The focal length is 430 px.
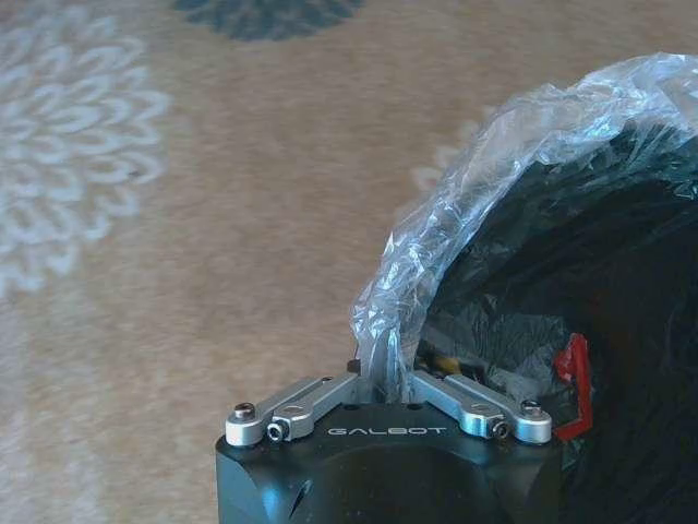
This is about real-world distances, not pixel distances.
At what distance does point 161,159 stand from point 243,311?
0.738 feet

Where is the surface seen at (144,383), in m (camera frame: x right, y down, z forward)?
(-0.228, 0.127, 0.473)

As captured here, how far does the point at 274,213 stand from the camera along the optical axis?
52.9cm

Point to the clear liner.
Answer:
[513,152]

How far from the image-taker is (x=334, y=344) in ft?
1.61

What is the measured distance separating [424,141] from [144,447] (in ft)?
1.60

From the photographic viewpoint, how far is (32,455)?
1.478 ft

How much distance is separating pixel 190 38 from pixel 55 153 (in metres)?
0.24

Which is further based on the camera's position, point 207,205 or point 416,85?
point 416,85

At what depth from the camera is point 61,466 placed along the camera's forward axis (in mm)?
449

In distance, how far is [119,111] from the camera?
558mm

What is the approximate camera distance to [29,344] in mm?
479

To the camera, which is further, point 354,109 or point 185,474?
point 354,109

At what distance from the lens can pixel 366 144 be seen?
1.829ft

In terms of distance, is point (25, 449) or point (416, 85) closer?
point (25, 449)

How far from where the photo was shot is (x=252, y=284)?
0.51m

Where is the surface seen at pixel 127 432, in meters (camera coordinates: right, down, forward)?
(-0.241, 0.177, 0.459)

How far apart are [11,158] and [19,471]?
370mm
